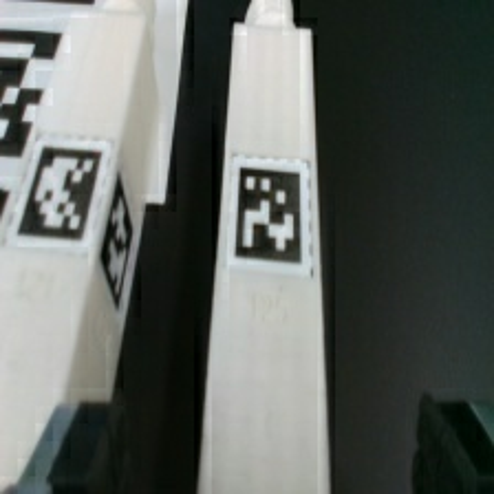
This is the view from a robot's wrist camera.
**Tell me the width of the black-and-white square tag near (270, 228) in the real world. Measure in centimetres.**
Approximately 2.4cm.

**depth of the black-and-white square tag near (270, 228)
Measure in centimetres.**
Approximately 10.7cm.

